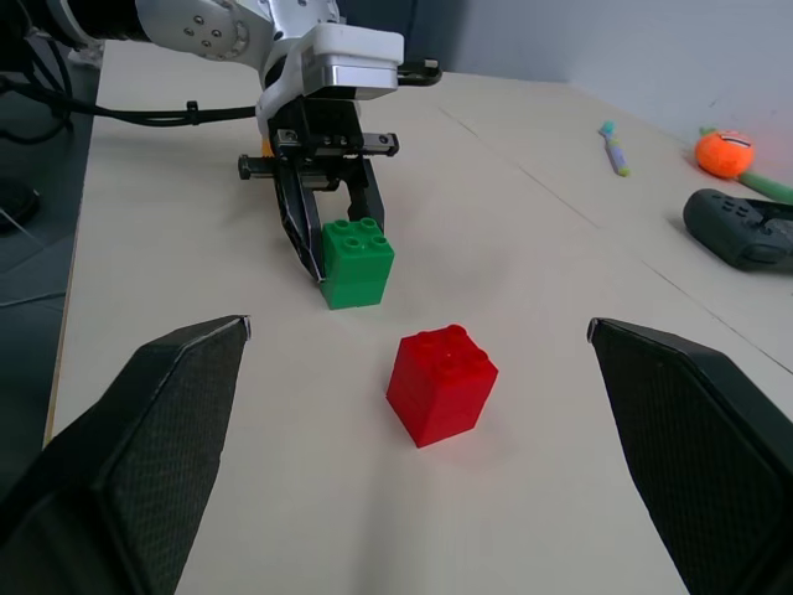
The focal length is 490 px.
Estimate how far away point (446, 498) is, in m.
0.192
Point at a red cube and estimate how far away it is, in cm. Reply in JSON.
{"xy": [440, 383], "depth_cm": 18.9}
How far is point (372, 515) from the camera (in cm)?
18.0
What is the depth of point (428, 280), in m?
0.308
